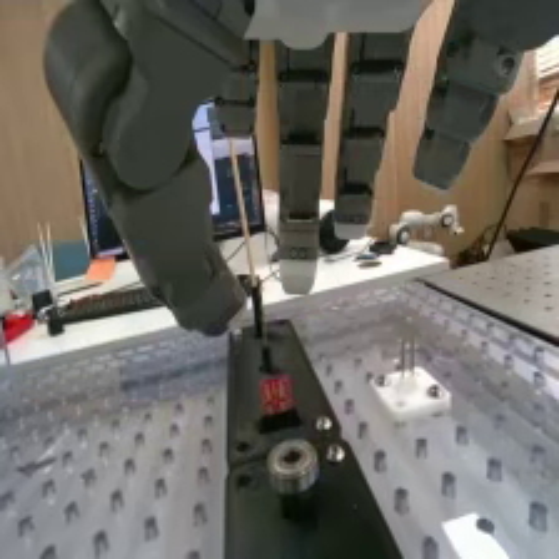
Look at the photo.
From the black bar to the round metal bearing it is 0.027 m.
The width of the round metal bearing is 0.023 m.
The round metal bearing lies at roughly 0.154 m from the camera.
